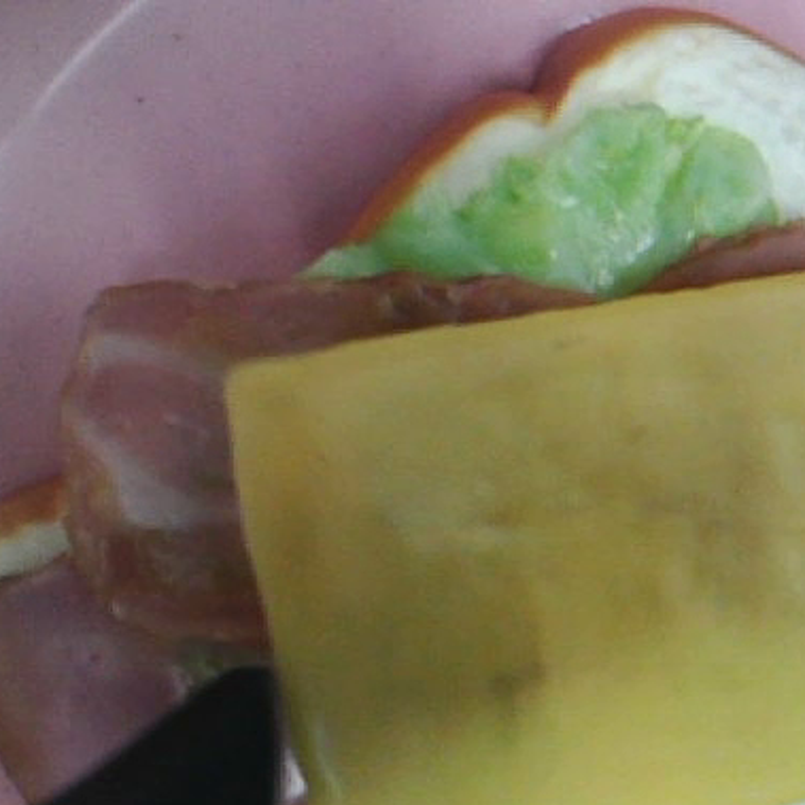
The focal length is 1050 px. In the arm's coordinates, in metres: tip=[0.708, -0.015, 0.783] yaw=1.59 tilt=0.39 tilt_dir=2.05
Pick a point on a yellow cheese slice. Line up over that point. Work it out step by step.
Yellow cheese slice: at (563, 617)
Spot straight below the gripper: (534, 710)
Gap right in the picture ≈ 0.004 m
Gap up in the picture ≈ 0.011 m
Picture right, in the arm's axes = (cos(yaw), sin(yaw)) = (cos(1.59), sin(1.59)) = (-0.019, 1.000)
Picture up, in the arm's axes = (-sin(yaw), cos(yaw)) = (-1.000, -0.019)
Move = gap right × picture right + gap up × picture up = 0.004 × (-0.019, 1.000) + 0.011 × (-1.000, -0.019) = (-0.011, 0.004) m
Goal = tip + move = (0.708, -0.015) + (-0.011, 0.004) = (0.697, -0.011) m
Distance to move = √((-0.011)² + 0.004²) = 0.012 m
Already lined up (within 0.02 m)? 0.012 < 0.02, so yes
